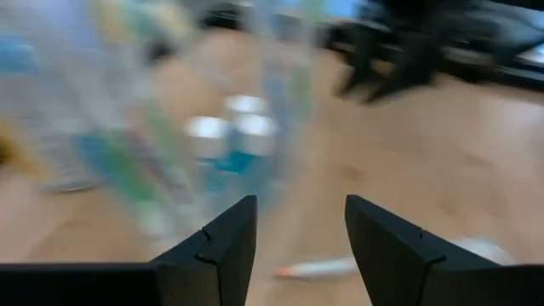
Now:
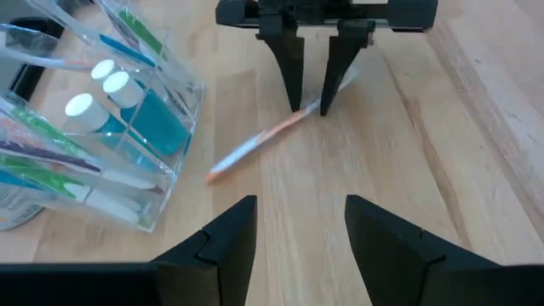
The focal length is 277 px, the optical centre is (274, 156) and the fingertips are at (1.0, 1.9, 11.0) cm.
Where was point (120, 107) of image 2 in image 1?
[235, 149]
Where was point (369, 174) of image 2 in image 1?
out of view
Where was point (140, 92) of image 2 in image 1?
[269, 148]
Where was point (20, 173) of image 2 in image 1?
[116, 169]
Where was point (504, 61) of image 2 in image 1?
out of view
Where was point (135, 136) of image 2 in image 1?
[235, 184]
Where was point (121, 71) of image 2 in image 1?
[269, 119]
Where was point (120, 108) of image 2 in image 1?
[234, 150]
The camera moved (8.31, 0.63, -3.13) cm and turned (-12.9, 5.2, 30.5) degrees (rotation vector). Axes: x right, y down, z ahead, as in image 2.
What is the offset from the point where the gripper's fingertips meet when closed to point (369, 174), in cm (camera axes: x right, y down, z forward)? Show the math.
Match in image 1: out of view, so can't triangulate
Depth ≈ 22.9 cm
Right of the camera = (x - centre x) × depth / focal length = (369 - 274) × 22.9 / 277 = 7.9 cm
Down from the camera = (y - centre y) × depth / focal length = (174 - 156) × 22.9 / 277 = 1.5 cm
From the fingertips = (right, down, depth) - fingertips = (7.9, 1.5, 22.9) - (1.0, 1.9, 11.0) = (6.9, -0.4, 11.9) cm
Would closing now pinch that exact spot? no
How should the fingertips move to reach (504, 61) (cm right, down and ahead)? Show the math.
Match in image 1: out of view, so can't triangulate
Depth ≈ 25.1 cm
Right of the camera ≈ 21.2 cm
Down from the camera ≈ -8.7 cm
From the fingertips = (right, down, depth) - fingertips = (21.2, -8.7, 25.1) - (1.0, 1.9, 11.0) = (20.2, -10.6, 14.1) cm
Would closing now pinch that exact spot? no
